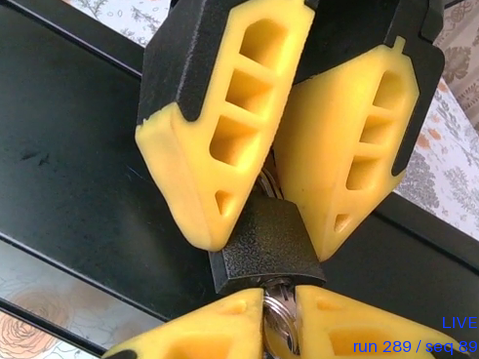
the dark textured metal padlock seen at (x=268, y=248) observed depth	3.8 inches
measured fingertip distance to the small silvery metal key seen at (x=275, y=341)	0.3 inches
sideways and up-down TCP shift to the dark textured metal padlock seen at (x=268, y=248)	Left 0.1 inches and up 0.4 inches
